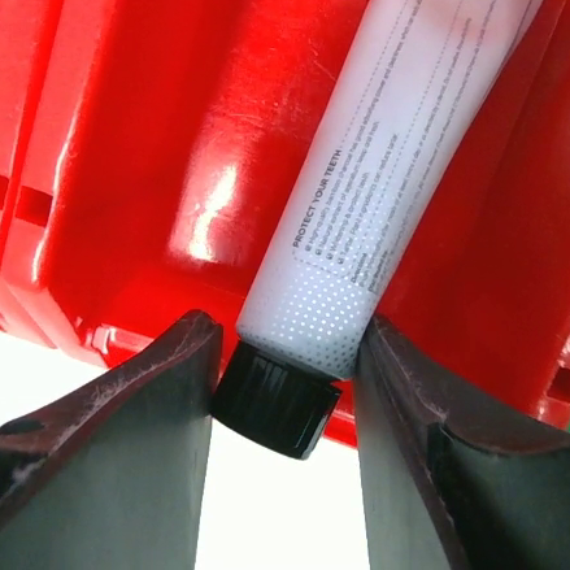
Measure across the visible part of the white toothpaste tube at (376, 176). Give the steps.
Real span ≈ 3.1 cm
Edges: (311, 144), (427, 202)
Apparent span = √((427 − 311)² + (202 − 144)²) = 130 px
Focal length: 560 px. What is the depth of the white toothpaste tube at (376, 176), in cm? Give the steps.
Distance = focal length × real span ÷ apparent span = 560 × 3.1 ÷ 130 = 13.4 cm
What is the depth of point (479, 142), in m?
0.175
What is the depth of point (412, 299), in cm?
18.5
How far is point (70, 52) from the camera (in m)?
0.106
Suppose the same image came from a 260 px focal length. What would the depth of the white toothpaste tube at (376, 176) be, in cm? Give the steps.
Distance = focal length × real span ÷ apparent span = 260 × 3.1 ÷ 130 = 6.2 cm
